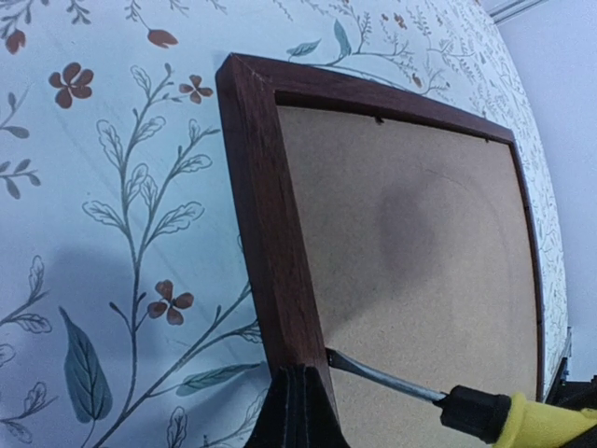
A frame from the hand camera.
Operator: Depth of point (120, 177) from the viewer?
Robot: About 0.088 metres.
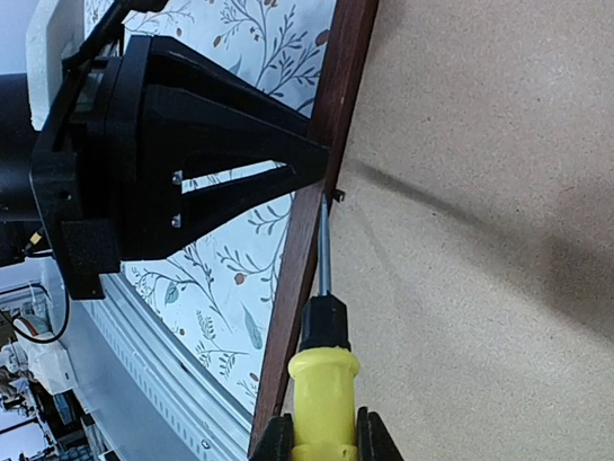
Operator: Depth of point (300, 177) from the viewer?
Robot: About 0.154 metres.
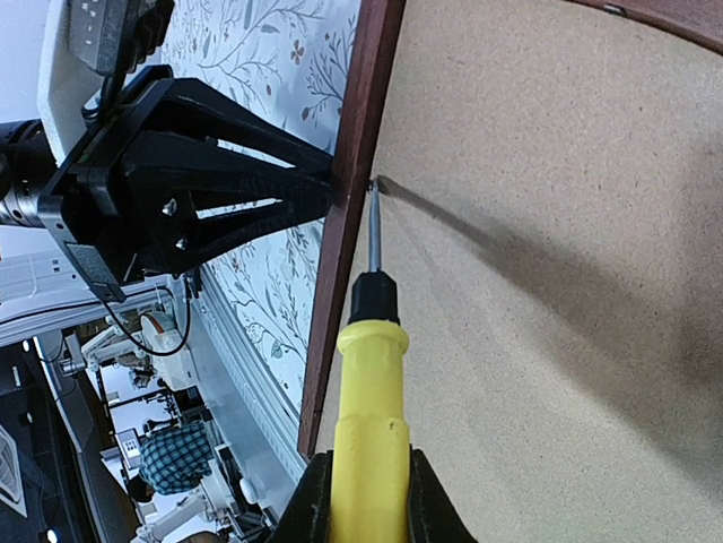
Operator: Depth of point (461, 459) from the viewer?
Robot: About 0.144 metres.
